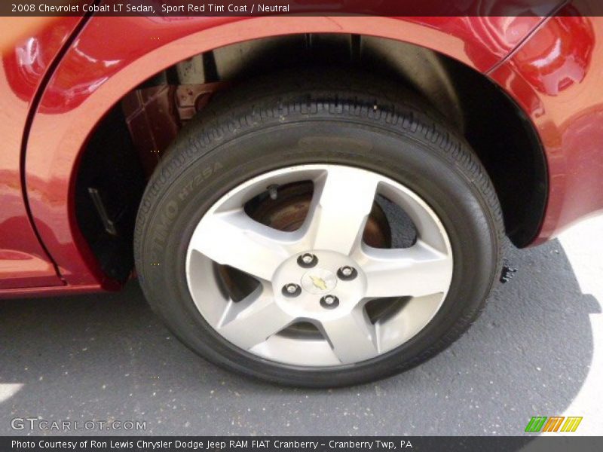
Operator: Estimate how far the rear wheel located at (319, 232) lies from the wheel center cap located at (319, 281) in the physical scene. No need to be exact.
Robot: ~0.1 meters
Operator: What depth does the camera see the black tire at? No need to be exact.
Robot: ~1.3 meters
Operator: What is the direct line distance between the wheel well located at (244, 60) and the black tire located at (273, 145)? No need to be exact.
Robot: ~0.2 meters
